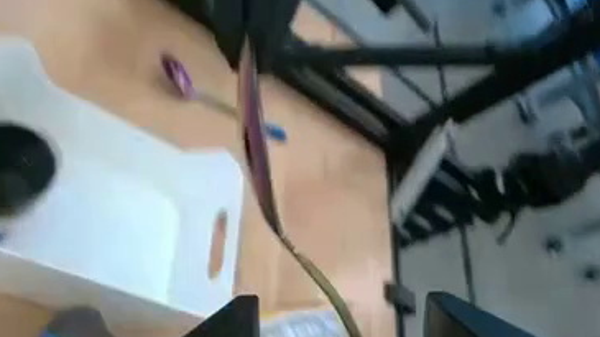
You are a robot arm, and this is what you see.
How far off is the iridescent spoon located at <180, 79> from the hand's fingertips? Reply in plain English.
The straight-line distance between the gripper tips and the iridescent spoon located at <180, 79> is 17.5 in.
